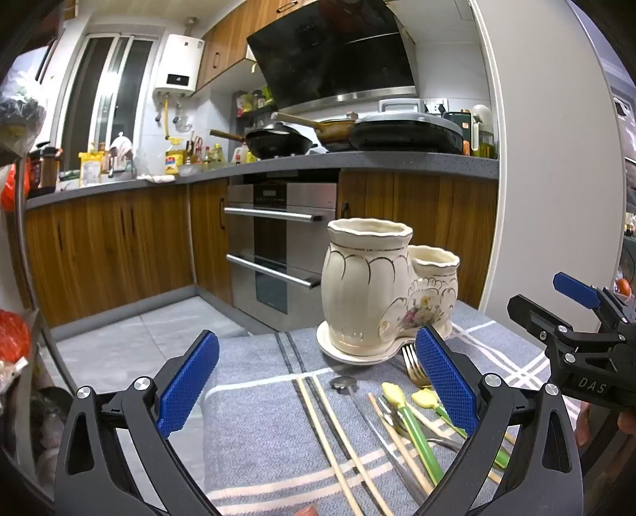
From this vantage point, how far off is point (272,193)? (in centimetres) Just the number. 84.2
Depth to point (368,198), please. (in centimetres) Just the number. 62.3
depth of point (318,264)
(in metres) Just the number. 0.782
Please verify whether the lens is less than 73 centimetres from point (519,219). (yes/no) Yes.
